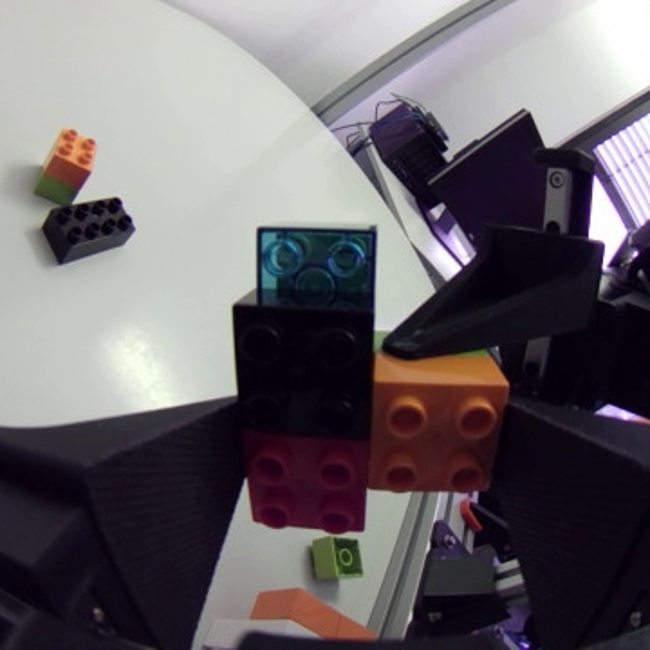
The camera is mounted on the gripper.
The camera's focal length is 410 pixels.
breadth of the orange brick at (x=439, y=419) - 1.2 inches
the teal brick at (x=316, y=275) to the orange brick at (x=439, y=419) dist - 1.8 inches
